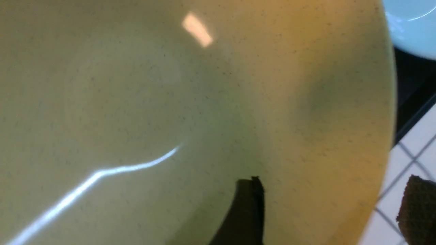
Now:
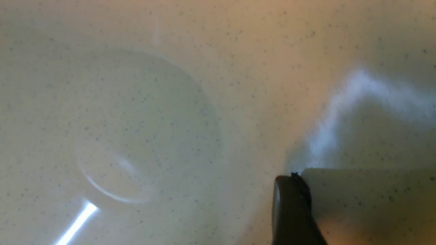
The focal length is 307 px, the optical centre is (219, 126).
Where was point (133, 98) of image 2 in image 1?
[172, 97]
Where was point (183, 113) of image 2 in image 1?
[211, 115]
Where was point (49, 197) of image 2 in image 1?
[79, 164]
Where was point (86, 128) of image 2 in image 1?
[124, 113]
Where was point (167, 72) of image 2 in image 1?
[205, 83]
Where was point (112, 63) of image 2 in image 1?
[162, 67]
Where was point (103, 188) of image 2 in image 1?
[127, 164]
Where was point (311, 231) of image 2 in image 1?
on the gripper
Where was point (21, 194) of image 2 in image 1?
[55, 157]
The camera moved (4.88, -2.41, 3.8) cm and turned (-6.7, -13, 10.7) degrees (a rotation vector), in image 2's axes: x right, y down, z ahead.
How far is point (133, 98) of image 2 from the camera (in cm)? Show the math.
Same point in image 1: (172, 97)
Lens distortion: small
Corrected for the turn = (172, 97) rotated by (6.7, 13, -10.7) degrees = (234, 64)
Parallax in x = 234 - 133 = 101 px
Pixels from centre = 234 - 219 = 15 px
Depth = (focal length × move right - pixels from centre × move ahead) / parallax = (307 × 4.88 - 15 × 3.8) / 101 = (1498.16 - 57) / 101 = 1441.16 / 101 = 14.3 cm
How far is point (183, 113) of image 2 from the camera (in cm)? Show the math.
Same point in image 1: (211, 115)
Lens distortion: small
Corrected for the turn = (211, 115) rotated by (6.7, 13, -10.7) degrees = (276, 73)
Parallax in x = 276 - 183 = 93 px
Pixels from centre = 276 - 219 = 57 px
Depth = (focal length × move right - pixels from centre × move ahead) / parallax = (307 × 4.88 - 57 × 3.8) / 93 = (1498.16 - 216.6) / 93 = 1281.56 / 93 = 13.8 cm
